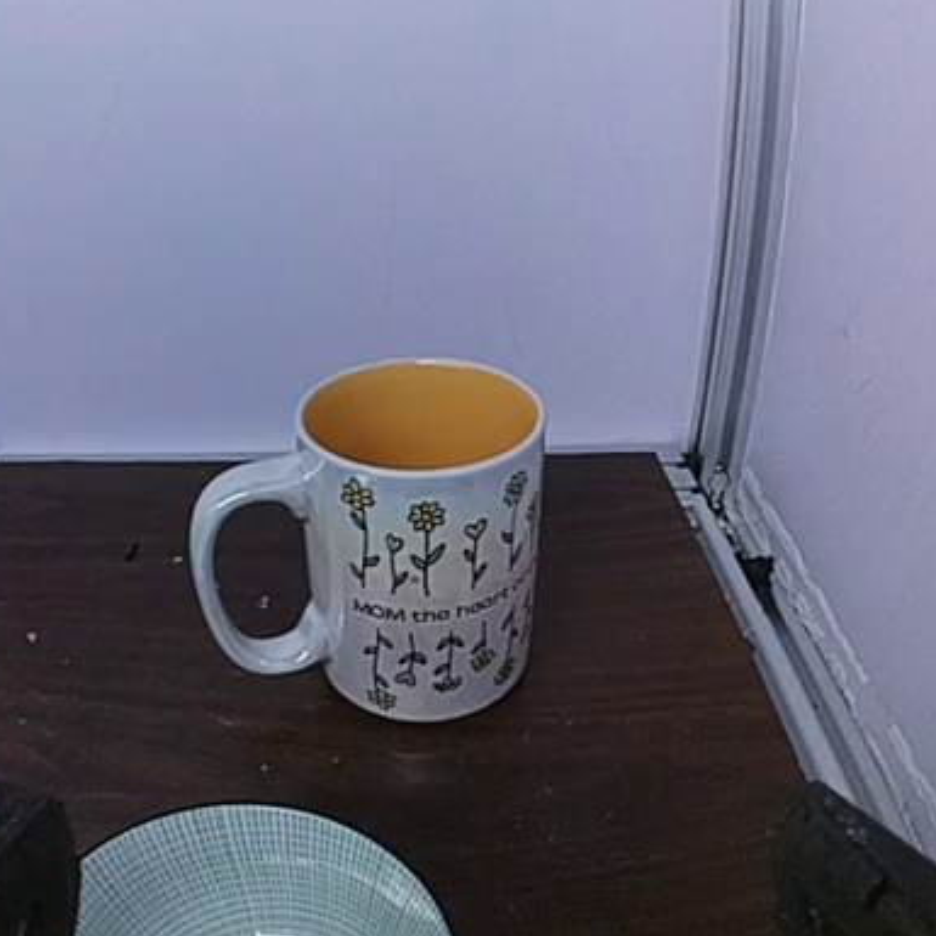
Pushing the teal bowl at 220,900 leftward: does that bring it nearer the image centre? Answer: No.
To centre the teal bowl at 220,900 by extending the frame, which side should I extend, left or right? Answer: Left.
